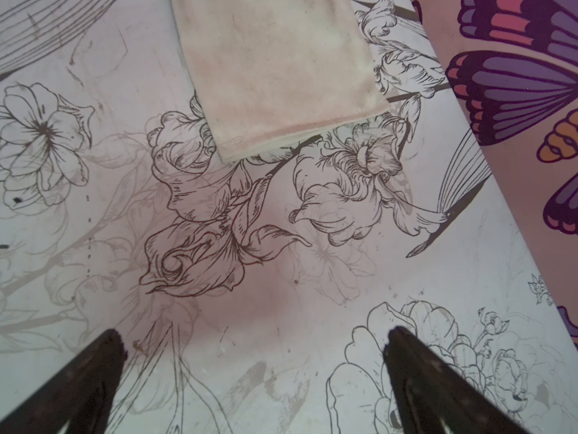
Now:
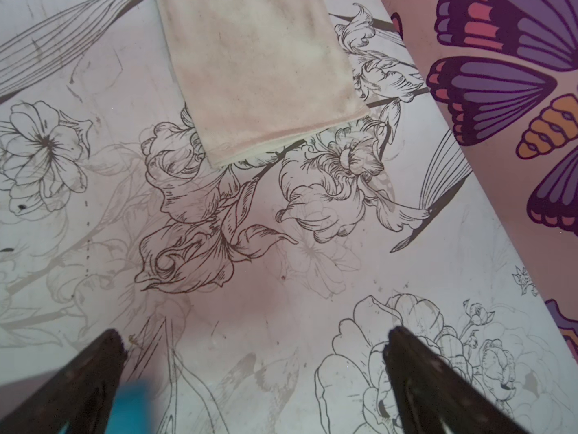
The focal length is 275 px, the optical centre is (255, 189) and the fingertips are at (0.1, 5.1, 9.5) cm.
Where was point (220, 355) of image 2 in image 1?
[229, 363]
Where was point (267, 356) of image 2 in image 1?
[277, 364]
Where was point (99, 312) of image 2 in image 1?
[101, 316]
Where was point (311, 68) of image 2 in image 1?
[330, 57]
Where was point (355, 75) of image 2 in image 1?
[375, 67]
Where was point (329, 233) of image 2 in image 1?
[344, 235]
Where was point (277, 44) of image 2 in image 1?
[295, 30]
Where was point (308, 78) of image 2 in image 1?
[327, 68]
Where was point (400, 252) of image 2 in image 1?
[416, 257]
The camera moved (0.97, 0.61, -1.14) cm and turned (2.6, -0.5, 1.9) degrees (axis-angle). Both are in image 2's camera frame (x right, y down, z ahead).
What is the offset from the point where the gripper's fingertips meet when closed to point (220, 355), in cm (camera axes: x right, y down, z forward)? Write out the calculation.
Match in image 1: (229, 363)
Lens distortion: small
With the camera's turn undone = (229, 363) rotated by (-2.6, 0.5, -1.9) degrees = (237, 382)
Shift in y = 382 − 355 = 27 px
Pixels from centre = 382 − 189 = 193 px
Depth = (focal length × move down − pixels from centre × move ahead) / shift = (275 × 0.61 − 193 × (-1.14)) / 27 = (167.75 − (-220.02)) / 27 = 387.77 / 27 = 14.4 cm
Right of the camera ≈ -1.8 cm
Down from the camera ≈ 8.1 cm
Offset = (right, down, depth) − fingertips = (-1.8, 8.1, 14.4) − (0.1, 5.1, 9.5) = (-1.9, 3.0, 4.9) cm
Between the fingers? no
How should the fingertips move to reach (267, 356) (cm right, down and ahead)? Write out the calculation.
Match in image 1: (277, 364)
Lens distortion: small
With the camera's turn undone = (277, 364) rotated by (-2.6, 0.5, -1.9) degrees = (286, 381)
Shift in y = 381 − 356 = 25 px
Pixels from centre = 381 − 189 = 192 px
Depth = (focal length × move down − pixels from centre × move ahead) / shift = (275 × 0.61 − 192 × (-1.14)) / 25 = (167.75 − (-218.88)) / 25 = 386.63 / 25 = 15.5 cm
Right of the camera ≈ 0.7 cm
Down from the camera ≈ 8.8 cm
Offset = (right, down, depth) − fingertips = (0.7, 8.8, 15.5) − (0.1, 5.1, 9.5) = (0.6, 3.7, 6.0) cm
Between the fingers? no
